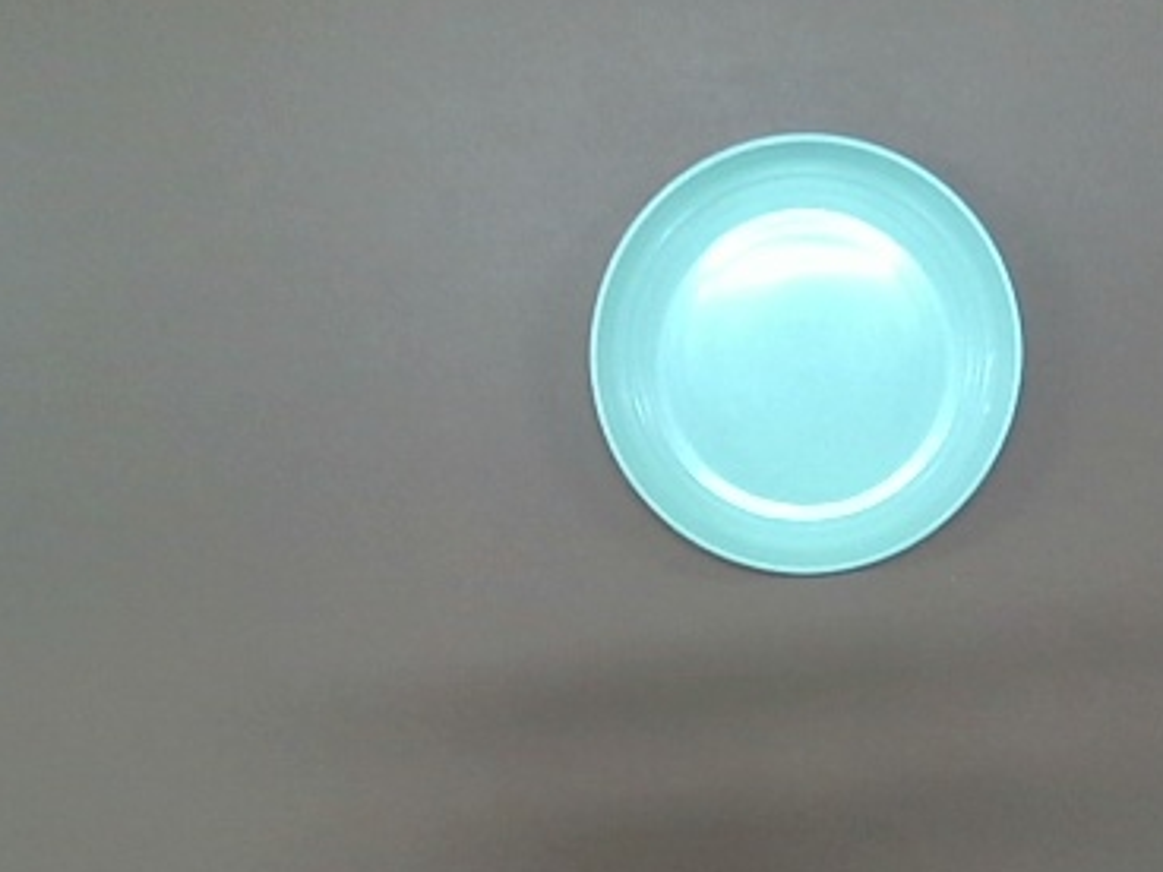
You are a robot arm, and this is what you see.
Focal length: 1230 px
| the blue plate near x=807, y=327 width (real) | 196 mm |
